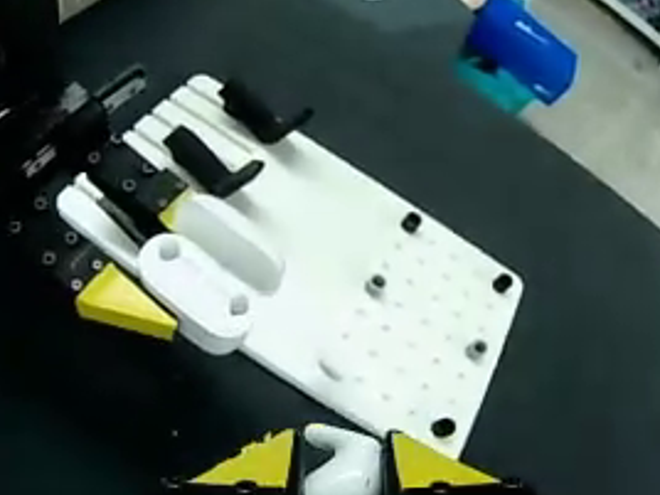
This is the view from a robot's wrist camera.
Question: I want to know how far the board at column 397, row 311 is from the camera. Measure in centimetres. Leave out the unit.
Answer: 33.3

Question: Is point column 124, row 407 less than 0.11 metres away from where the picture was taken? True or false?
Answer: False

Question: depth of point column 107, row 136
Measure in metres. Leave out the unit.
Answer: 0.209

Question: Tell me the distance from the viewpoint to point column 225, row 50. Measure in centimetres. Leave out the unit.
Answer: 41.9

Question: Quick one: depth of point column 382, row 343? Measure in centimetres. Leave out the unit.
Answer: 31.9

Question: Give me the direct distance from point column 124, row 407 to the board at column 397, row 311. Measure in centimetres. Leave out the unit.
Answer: 17.9

